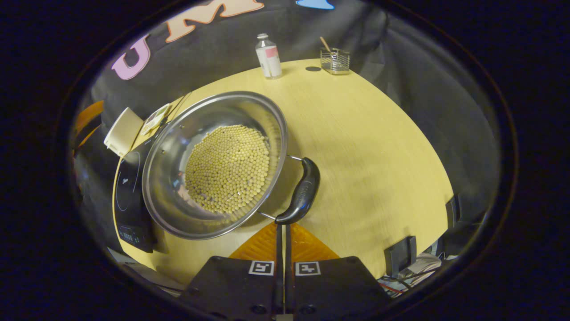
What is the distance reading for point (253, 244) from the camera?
0.304ft

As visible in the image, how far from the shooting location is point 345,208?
181 mm

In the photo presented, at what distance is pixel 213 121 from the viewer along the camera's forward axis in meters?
0.264

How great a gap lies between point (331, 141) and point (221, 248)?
0.901ft

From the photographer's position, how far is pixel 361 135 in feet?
0.778

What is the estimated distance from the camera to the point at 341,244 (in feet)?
0.513

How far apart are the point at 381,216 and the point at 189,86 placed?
2.520ft

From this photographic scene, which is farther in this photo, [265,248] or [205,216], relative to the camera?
[205,216]

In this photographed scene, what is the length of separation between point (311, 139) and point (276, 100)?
16.3cm

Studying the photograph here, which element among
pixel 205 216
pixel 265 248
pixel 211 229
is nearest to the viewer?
pixel 265 248

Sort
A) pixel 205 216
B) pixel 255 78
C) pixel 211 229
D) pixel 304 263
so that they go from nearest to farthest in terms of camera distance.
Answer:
pixel 304 263, pixel 211 229, pixel 205 216, pixel 255 78

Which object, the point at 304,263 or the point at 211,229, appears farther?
the point at 211,229

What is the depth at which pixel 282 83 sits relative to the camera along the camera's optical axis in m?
0.361

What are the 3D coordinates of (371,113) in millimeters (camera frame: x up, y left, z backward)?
(130, -194, -262)

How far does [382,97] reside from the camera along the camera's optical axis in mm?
287

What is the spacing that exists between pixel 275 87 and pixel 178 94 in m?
0.466

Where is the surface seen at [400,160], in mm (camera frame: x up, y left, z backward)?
(7, -211, -200)

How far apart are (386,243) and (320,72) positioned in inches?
21.12

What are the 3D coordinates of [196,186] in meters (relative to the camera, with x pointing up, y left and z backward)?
(-0.044, 0.158, -0.216)

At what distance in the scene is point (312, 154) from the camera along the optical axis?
231 millimetres

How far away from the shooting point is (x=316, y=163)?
0.222m

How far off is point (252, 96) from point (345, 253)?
1.032 ft

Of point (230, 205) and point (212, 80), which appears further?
point (212, 80)
